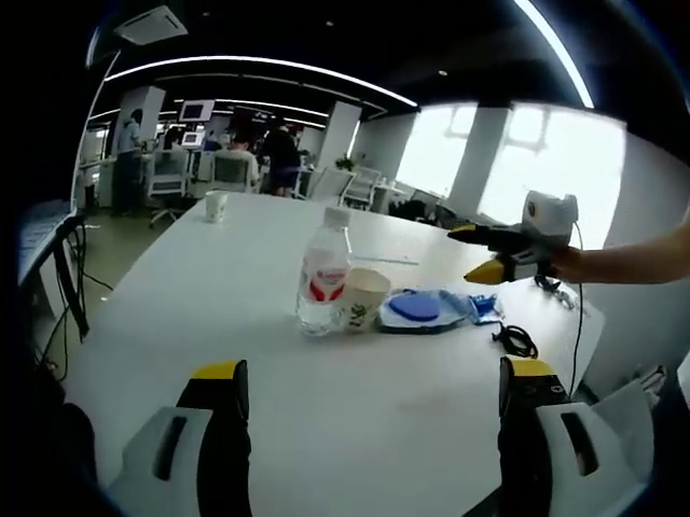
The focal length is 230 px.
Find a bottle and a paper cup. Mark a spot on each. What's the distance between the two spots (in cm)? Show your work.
Bottle: pixel (327, 255), depth: about 25.7 cm
Paper cup: pixel (368, 288), depth: about 31.8 cm
Offset across the image: about 6.4 cm
Depth offset = 31.8 - 25.7 = 6.1 cm
Total distance = sqrt(offset across the image^2 + depth offset^2) = sqrt(6.4^2 + 6.1^2) = 8.8 cm
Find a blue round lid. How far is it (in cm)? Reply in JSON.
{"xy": [415, 307], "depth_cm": 42.6}
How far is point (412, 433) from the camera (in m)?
0.20
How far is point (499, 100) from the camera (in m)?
2.23
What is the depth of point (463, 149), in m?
3.03
